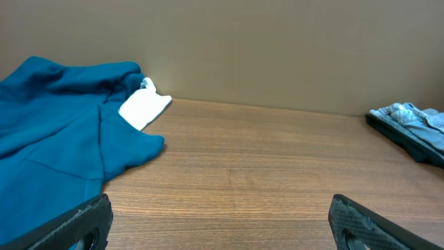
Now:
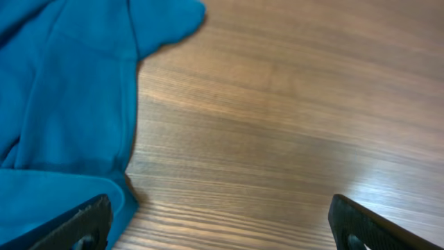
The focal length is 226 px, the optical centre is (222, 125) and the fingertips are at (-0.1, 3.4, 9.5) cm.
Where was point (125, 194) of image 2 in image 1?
out of view
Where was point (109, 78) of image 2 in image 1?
[72, 196]
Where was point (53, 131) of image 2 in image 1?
out of view
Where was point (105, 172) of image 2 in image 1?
out of view
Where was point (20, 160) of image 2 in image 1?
out of view
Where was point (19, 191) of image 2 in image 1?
out of view
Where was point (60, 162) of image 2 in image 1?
out of view
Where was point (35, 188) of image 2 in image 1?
out of view
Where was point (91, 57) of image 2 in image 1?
[58, 179]
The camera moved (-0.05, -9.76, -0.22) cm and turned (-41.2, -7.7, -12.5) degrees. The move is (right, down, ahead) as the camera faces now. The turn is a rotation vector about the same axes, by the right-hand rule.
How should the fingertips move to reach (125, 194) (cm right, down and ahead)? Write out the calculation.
Match in image 1: out of view, so can't triangulate
Depth ≈ 23.0 cm
Right of the camera = (x - centre x) * depth / focal length = (125 - 222) * 23.0 / 226 = -9.9 cm
Down from the camera = (y - centre y) * depth / focal length = (194 - 125) * 23.0 / 226 = 7.0 cm
From the fingertips = (right, down, depth) - fingertips = (-9.9, 7.0, 23.0) - (-0.1, 3.4, 9.5) = (-9.8, 3.6, 13.5) cm
Between the fingers? no
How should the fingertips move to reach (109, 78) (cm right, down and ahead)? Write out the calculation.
Match in image 1: (72, 196)
Lens distortion: small
With the camera's turn undone = (72, 196) rotated by (41.2, 7.7, 12.5) degrees = (109, -6)
Shift in y = -6 - 78 = -84 px
Pixels from centre = -6 - 125 = -131 px
Depth = (focal length * move down - pixels from centre * move ahead) / shift = (226 * (-9.76) - (-131) * (-0.22)) / (-84) = (-2205.76 - 28.82) / (-84) = -2234.58 / (-84) = 26.6 cm
Right of the camera ≈ -13.4 cm
Down from the camera ≈ -5.6 cm
From the fingertips = (right, down, depth) - fingertips = (-13.4, -5.6, 26.6) - (-0.1, 3.4, 9.5) = (-13.3, -9.0, 17.1) cm
Between the fingers? no
